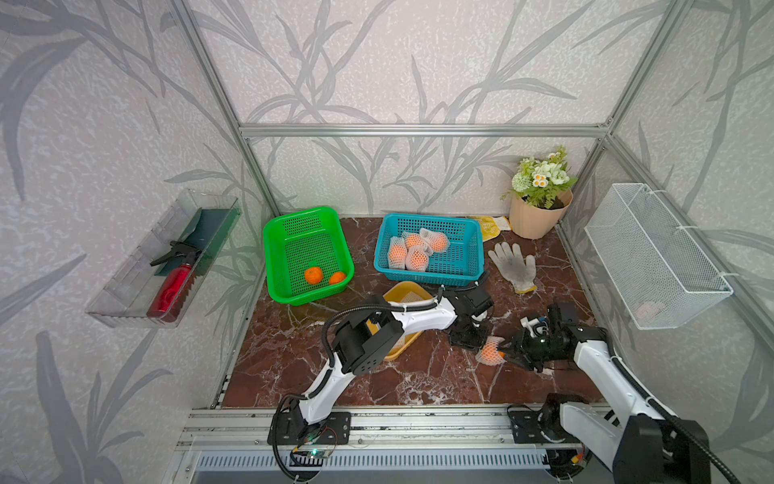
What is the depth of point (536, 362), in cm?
74.7
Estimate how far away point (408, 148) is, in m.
1.036
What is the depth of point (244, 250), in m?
1.038
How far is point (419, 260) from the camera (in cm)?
100.1
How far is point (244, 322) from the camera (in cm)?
98.5
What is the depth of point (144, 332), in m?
0.649
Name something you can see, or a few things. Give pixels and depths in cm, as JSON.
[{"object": "netted orange back middle", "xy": [439, 242], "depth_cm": 105.6}, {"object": "netted orange back left", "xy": [411, 238], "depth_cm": 107.5}, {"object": "green plastic basket", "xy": [288, 239], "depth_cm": 114.2}, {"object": "grey knit work glove", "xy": [520, 272], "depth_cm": 104.7}, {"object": "dark green trowel", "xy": [207, 233], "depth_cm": 74.7}, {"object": "aluminium base rail", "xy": [386, 446], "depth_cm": 73.4}]
